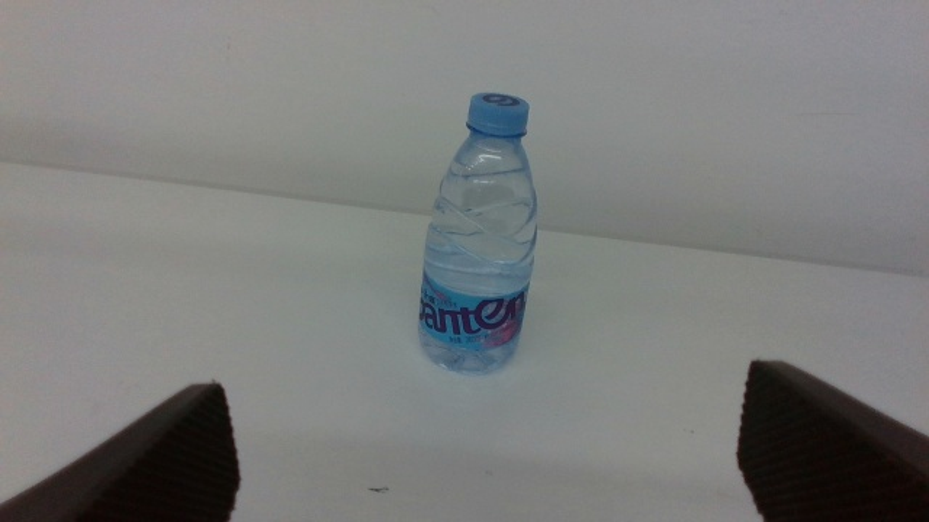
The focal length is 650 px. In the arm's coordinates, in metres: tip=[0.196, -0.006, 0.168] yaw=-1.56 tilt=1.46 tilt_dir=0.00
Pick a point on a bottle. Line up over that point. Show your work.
Bottle: at (479, 255)
Going straight down, the gripper lands: below the picture
Gap right in the picture ≈ 0.012 m
Gap up in the picture ≈ 0.222 m
Picture right, in the arm's axes = (cos(yaw), sin(yaw)) = (cos(-1.56), sin(-1.56)) = (0.011, -1.000)
Picture up, in the arm's axes = (-sin(yaw), cos(yaw)) = (1.000, 0.011)
Move = gap right × picture right + gap up × picture up = 0.012 × (0.011, -1.000) + 0.222 × (1.000, 0.011) = (0.222, -0.010) m
Goal = tip + move = (0.196, -0.006) + (0.222, -0.010) = (0.418, -0.016) m
Length of the move = √(0.222² + (-0.010)²) = 0.222 m
Lined up already (within 0.02 m)? 0.222 ≥ 0.02, so no
